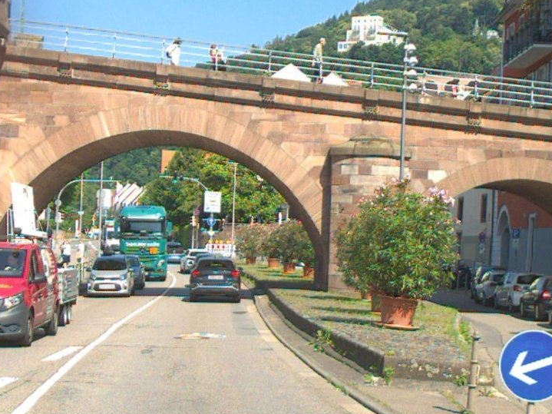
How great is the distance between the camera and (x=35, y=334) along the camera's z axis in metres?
23.0

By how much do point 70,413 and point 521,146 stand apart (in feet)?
107

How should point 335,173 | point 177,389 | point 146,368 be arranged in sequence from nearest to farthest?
point 177,389
point 146,368
point 335,173

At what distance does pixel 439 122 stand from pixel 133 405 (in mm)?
30607

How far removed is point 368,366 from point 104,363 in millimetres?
4119

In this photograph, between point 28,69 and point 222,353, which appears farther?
point 28,69

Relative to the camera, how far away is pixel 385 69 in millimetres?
43252

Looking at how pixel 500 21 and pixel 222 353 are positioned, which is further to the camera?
pixel 500 21

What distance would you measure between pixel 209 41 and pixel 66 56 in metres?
4.95

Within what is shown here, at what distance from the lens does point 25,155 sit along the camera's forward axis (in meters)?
42.9

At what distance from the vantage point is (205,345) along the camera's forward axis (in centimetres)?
2314

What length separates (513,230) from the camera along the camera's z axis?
2497 inches

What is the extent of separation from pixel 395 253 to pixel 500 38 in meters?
55.5

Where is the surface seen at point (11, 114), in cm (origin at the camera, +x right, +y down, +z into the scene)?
(-921, -307, 4298)

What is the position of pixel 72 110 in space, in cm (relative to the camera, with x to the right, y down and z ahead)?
(-707, -321, 4299)

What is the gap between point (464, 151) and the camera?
4330cm

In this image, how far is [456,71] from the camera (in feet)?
141

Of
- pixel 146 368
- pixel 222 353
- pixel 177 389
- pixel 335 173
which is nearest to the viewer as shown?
pixel 177 389

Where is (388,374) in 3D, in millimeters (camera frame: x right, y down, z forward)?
(1481, 2100, 16336)

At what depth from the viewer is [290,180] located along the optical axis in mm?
43112

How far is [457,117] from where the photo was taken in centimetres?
4319

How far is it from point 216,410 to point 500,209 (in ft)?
208

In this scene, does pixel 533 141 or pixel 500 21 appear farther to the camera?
pixel 500 21
